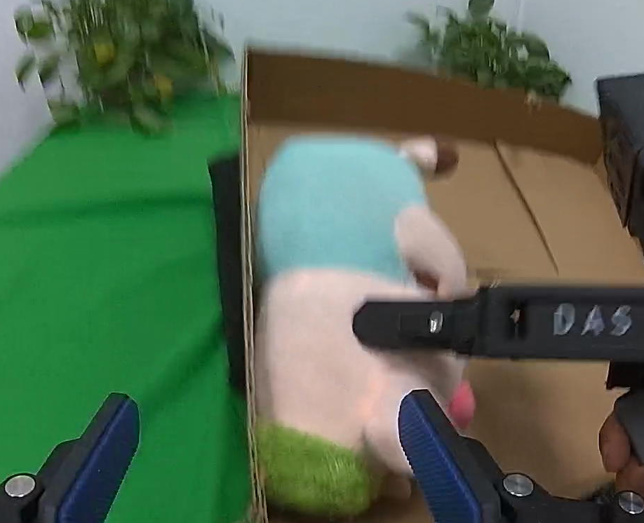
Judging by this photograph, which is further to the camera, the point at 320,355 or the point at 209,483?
the point at 209,483

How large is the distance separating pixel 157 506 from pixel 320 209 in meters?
0.188

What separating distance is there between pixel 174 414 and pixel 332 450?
6.06 inches

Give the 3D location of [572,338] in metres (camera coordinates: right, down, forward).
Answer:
(0.072, 0.021, 0.107)

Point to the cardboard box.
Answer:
(414, 93)

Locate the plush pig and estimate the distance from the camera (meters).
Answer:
(337, 314), 0.179 meters

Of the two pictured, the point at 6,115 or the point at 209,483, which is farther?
the point at 6,115

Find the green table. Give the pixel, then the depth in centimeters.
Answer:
(43, 328), 30.0 centimeters

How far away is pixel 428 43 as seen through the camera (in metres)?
1.086

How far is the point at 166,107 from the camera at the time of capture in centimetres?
81.6

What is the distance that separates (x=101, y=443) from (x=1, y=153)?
4.400 feet

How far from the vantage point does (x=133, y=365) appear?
293 millimetres

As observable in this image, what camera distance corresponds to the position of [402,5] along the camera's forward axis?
40.19 inches

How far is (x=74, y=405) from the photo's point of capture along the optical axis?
0.248m

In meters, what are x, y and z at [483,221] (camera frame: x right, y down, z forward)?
(0.127, -0.031, 0.322)

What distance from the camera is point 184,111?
0.860 m

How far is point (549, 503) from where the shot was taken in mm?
69

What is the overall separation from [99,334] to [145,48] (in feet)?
2.194

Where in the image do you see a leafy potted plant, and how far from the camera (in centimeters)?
(127, 55), 71.5 centimeters

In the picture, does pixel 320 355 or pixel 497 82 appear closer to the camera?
pixel 320 355

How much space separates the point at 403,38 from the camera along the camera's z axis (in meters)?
1.079
